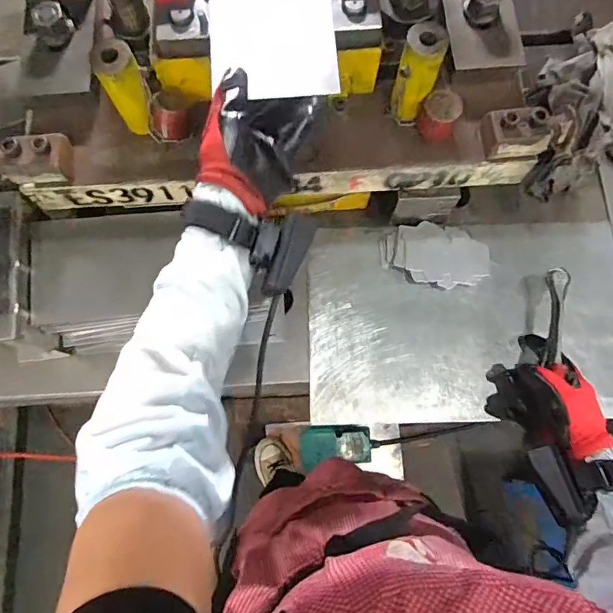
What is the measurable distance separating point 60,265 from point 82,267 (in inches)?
1.07

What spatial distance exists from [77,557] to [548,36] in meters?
0.869

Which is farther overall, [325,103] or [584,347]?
[584,347]

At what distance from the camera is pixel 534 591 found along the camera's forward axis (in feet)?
0.825

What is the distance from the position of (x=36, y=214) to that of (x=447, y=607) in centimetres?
56.6

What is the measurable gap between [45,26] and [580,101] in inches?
27.10

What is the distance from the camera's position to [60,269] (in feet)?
1.756

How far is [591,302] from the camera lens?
607 millimetres

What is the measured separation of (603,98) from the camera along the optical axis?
2.048 ft

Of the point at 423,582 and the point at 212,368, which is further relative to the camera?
the point at 212,368

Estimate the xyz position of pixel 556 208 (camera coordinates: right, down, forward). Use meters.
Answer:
(0.343, -0.135, 0.637)

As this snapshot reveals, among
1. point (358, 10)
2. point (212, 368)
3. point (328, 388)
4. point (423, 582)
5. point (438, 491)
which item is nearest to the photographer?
point (423, 582)

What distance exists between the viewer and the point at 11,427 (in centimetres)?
141.6

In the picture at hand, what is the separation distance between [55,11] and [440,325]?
0.572 m

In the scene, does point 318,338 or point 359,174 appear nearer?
point 359,174

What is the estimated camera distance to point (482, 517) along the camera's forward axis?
4.900ft

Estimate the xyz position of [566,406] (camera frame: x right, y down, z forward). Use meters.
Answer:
(0.268, 0.103, 0.478)

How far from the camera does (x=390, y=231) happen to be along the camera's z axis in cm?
61.1

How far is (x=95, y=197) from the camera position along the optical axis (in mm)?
529

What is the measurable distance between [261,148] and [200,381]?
0.712 feet

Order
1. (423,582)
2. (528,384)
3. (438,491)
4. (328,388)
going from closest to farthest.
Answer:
1. (423,582)
2. (528,384)
3. (328,388)
4. (438,491)

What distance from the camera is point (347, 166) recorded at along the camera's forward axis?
1.652 ft

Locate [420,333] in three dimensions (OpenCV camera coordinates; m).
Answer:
(0.145, 0.035, 0.592)
